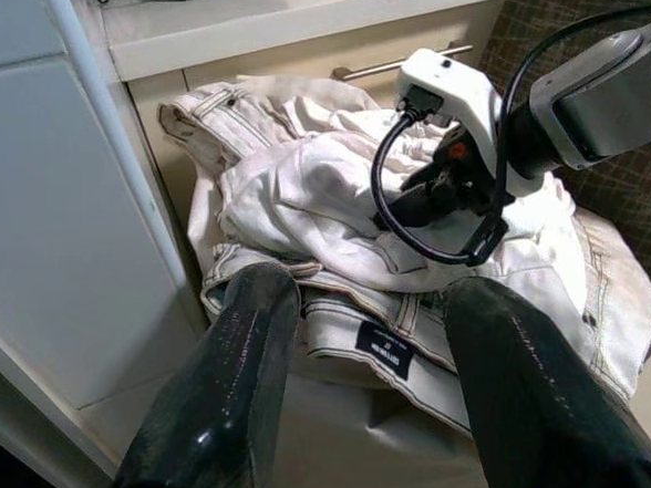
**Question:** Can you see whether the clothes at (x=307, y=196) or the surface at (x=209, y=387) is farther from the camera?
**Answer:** The clothes at (x=307, y=196).

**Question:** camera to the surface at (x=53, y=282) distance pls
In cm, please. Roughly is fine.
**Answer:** 30 centimeters.

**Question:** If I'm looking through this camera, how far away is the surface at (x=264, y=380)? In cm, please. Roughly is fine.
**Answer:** 7 centimeters.

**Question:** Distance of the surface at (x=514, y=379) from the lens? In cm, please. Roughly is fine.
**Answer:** 7 centimeters.

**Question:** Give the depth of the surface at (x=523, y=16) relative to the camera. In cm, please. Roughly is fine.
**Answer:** 54 centimeters.

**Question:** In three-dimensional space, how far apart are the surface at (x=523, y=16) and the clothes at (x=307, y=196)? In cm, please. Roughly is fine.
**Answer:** 41 centimeters.

